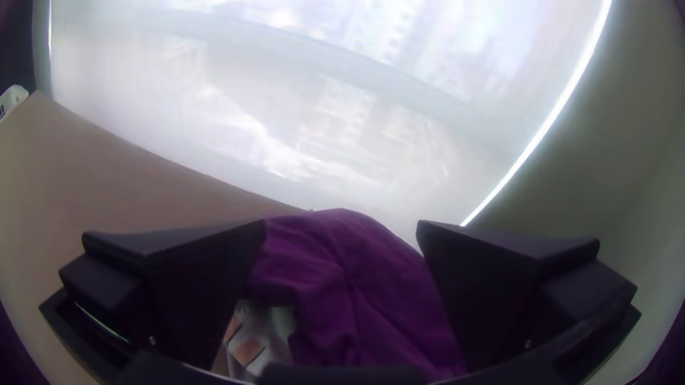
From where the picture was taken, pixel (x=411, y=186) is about 59 cm away.
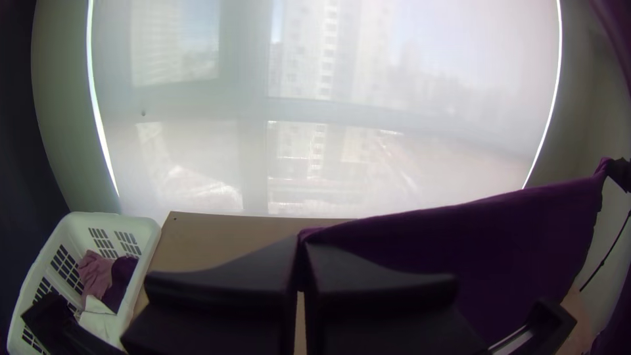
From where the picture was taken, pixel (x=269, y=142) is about 62 cm away.
